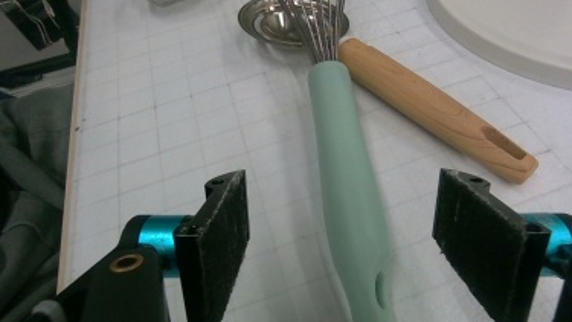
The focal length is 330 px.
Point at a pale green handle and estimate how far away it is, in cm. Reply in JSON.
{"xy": [354, 211], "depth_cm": 13.2}
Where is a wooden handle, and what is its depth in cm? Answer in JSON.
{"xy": [403, 89], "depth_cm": 17.0}
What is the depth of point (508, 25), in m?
0.20
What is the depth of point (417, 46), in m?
0.21
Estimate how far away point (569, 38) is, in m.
0.19
